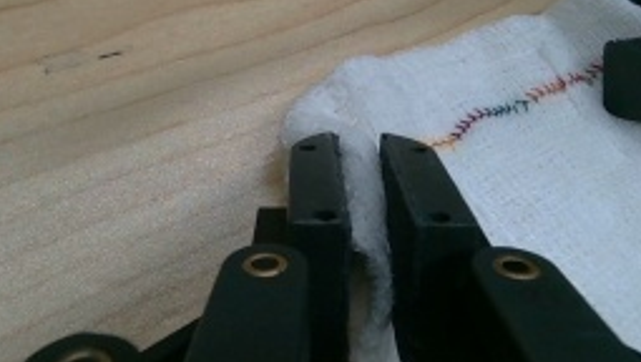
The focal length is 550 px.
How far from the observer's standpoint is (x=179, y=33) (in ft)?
0.41

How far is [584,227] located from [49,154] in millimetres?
110

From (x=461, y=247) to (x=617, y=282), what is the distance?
5.4 cm

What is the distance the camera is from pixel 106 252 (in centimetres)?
9.9

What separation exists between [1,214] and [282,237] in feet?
0.17

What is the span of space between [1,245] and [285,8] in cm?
8.7

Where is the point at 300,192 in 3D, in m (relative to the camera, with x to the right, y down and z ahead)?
(-0.003, 0.002, 0.083)

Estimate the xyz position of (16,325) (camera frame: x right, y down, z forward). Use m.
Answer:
(-0.050, 0.024, 0.089)

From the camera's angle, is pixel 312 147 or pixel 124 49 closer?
pixel 312 147

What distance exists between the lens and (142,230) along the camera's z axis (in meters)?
0.10

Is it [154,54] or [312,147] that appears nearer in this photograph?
[312,147]

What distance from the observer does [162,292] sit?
0.323 ft

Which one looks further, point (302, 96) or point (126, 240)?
point (302, 96)

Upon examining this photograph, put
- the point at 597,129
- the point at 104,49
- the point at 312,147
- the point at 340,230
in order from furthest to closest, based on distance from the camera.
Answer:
1. the point at 597,129
2. the point at 104,49
3. the point at 312,147
4. the point at 340,230

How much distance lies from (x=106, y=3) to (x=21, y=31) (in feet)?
0.07

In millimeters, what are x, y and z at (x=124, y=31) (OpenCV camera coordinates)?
(-45, -34, 122)

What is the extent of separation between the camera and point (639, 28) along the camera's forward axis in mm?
144

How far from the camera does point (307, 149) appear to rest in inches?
3.84

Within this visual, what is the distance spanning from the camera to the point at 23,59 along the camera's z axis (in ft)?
0.36

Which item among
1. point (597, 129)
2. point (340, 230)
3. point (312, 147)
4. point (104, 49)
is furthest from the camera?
point (597, 129)

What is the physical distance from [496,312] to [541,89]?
0.10 metres

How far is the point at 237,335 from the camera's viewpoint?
0.192 ft

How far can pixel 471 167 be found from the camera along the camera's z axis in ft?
0.38
